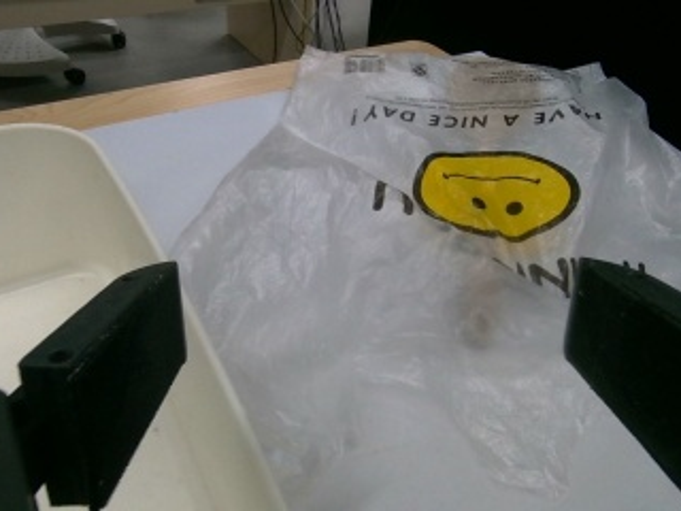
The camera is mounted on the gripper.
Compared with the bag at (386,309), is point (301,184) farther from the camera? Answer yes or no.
Yes
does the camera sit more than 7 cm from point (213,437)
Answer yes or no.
Yes
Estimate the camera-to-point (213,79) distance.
Approximately 50.3 cm
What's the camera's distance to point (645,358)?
Approximately 7.6 cm
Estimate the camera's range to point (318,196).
Approximately 35.0 cm
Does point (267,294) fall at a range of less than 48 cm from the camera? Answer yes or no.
Yes
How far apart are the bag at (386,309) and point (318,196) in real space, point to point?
Approximately 11.2 cm
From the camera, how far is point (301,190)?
Approximately 35.3 cm
